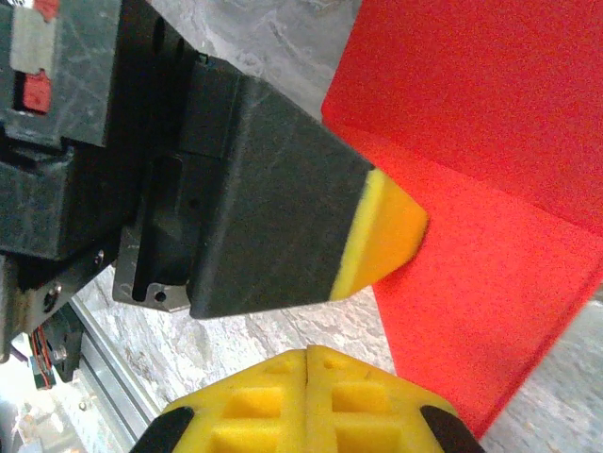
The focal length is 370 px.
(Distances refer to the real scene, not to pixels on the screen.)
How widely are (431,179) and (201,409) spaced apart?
0.296 feet

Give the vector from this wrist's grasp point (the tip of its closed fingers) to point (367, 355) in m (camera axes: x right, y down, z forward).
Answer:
(0.023, 0.012, 0.043)

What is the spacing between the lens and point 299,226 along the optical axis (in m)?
0.09

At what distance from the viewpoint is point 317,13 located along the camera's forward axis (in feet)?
0.44

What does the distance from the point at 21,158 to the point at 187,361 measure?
185mm

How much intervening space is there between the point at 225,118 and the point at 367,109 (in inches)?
2.41

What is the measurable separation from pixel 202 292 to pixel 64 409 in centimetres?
38.9

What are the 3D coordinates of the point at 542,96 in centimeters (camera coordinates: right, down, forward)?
(6.2, -3.4, 9.4)

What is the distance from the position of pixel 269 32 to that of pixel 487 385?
0.15m

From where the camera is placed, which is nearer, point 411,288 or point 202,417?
point 202,417

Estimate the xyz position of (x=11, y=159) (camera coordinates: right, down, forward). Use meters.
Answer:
(-0.044, -0.010, 0.055)

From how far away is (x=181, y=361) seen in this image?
221 mm

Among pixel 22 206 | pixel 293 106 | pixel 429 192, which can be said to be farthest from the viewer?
pixel 429 192

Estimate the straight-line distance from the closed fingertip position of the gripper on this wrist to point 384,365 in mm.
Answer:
50

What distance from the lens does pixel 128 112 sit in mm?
62

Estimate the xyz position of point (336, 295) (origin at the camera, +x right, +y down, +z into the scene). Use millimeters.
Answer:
(9, 17, 93)

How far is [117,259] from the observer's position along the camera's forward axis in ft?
0.30

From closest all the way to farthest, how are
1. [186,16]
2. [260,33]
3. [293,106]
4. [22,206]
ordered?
[22,206] → [293,106] → [260,33] → [186,16]

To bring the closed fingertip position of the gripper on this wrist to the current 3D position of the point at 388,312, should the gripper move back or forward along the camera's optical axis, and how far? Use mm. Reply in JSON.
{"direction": "forward", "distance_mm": 36}

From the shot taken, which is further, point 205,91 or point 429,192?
point 429,192

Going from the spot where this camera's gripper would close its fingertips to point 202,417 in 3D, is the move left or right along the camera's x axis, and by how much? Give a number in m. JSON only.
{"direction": "left", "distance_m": 0.018}

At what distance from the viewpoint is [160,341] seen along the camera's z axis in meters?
0.23

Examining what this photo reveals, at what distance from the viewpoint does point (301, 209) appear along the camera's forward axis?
85mm

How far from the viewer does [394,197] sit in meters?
0.09

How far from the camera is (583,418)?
0.10 meters

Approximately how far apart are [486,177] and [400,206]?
0.03 meters

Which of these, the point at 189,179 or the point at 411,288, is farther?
the point at 411,288
